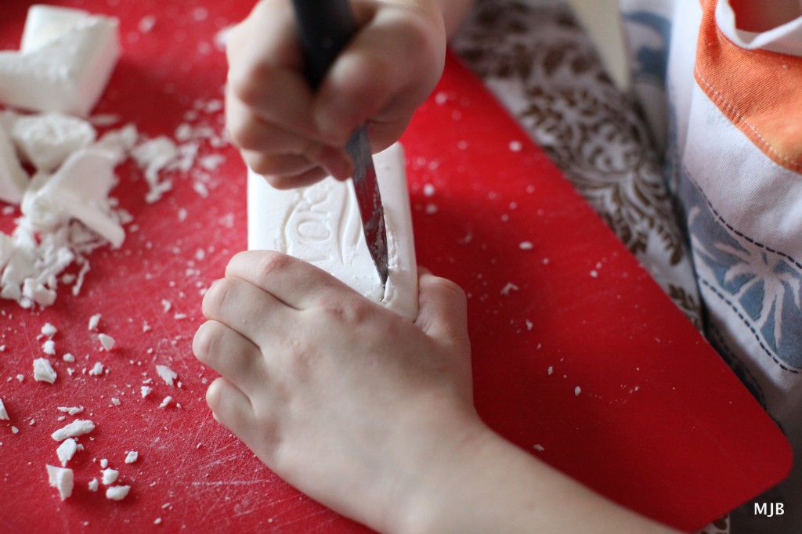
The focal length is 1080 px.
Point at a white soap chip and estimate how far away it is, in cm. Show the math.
Position in the image: (51, 138)
Opposite edges: (14, 141), (96, 134)
Span in pixels = √((96 - 14)² + (141 - 134)²) = 82 px
Actual span ≈ 3.0 cm
Depth = focal length × actual span / span in pixels = 1080 × 3.0 / 82 = 39.5 cm
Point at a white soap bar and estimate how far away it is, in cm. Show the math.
Position in the image: (341, 231)
Opposite edges: (247, 196), (414, 260)
Span in pixels = √((414 - 247)² + (260 - 196)²) = 179 px
Actual span ≈ 5.8 cm
Depth = focal length × actual span / span in pixels = 1080 × 5.8 / 179 = 35.0 cm
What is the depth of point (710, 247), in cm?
37.2
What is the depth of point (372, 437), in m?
0.308
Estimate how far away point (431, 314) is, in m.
0.334
